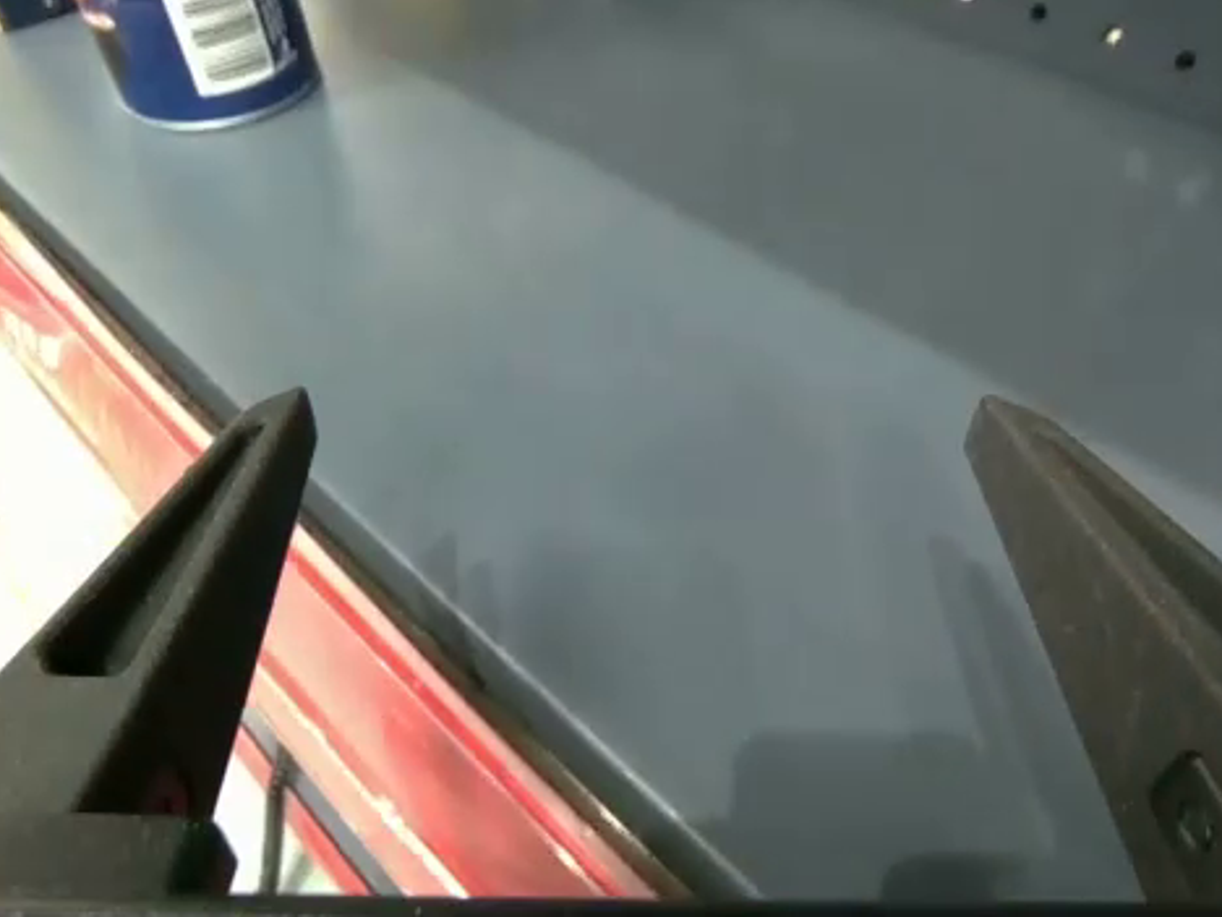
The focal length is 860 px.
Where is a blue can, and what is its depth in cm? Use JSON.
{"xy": [204, 40], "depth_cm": 27.8}
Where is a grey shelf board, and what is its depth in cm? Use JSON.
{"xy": [656, 236], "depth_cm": 25.8}
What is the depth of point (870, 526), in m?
0.185
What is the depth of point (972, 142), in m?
0.298
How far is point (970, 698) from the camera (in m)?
0.159
